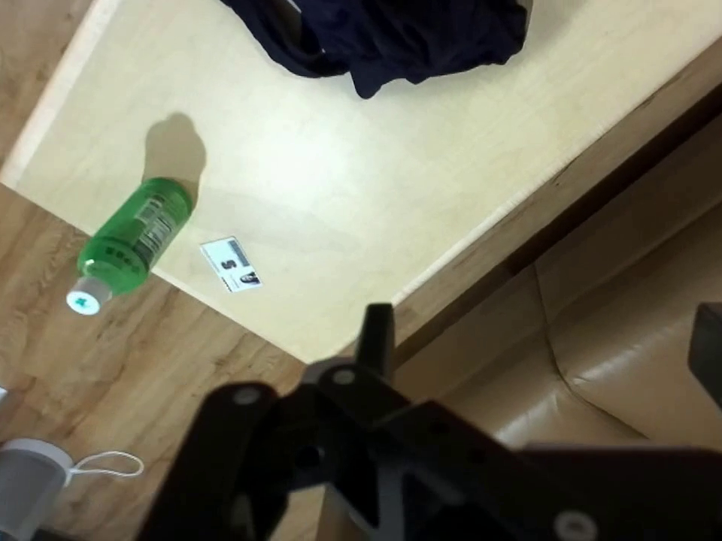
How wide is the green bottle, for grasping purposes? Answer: 6.9 cm.
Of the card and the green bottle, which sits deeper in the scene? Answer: The card.
